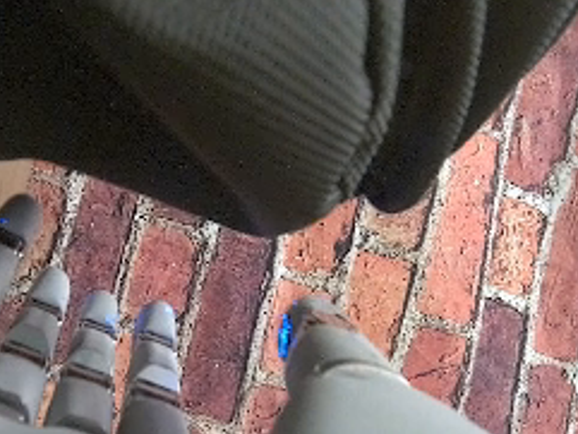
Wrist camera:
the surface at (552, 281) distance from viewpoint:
0.638 meters.
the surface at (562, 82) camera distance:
0.672 meters.
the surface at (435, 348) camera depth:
0.576 meters.
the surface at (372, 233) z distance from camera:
0.570 meters.
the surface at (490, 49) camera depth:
0.124 meters.
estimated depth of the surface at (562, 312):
0.636 meters.
